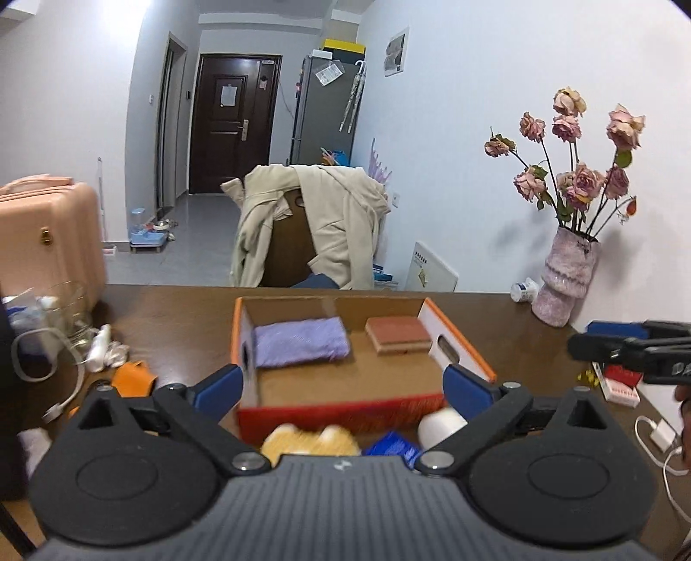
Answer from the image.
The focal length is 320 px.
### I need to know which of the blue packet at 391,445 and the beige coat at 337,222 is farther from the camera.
the beige coat

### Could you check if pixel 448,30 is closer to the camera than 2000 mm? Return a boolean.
true

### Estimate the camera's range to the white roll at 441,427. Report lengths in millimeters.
331 mm

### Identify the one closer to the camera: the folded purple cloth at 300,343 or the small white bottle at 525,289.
the folded purple cloth

